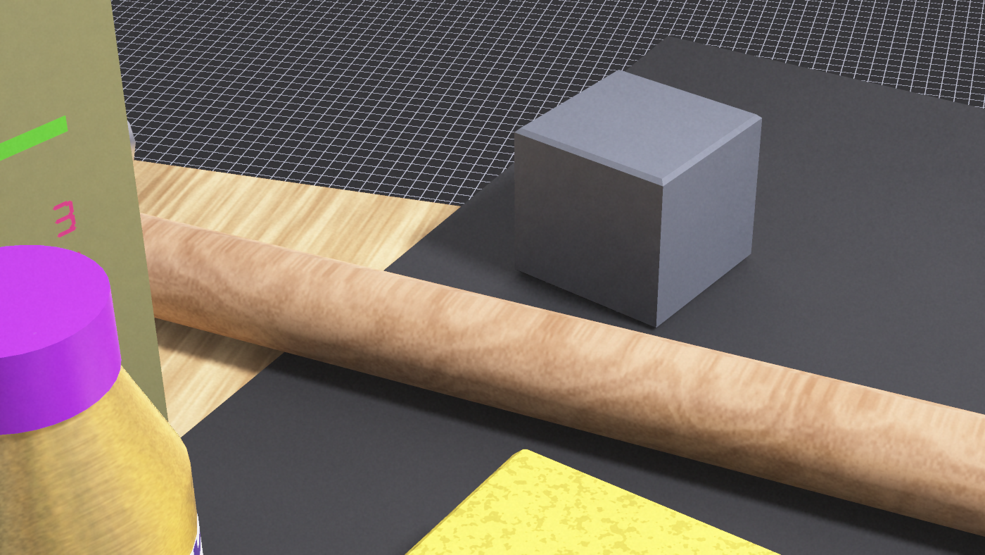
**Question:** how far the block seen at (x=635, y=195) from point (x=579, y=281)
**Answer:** 3.5 cm.

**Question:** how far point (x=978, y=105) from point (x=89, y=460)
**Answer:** 236.8 cm.

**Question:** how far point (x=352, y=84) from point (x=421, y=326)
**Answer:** 218.5 cm.

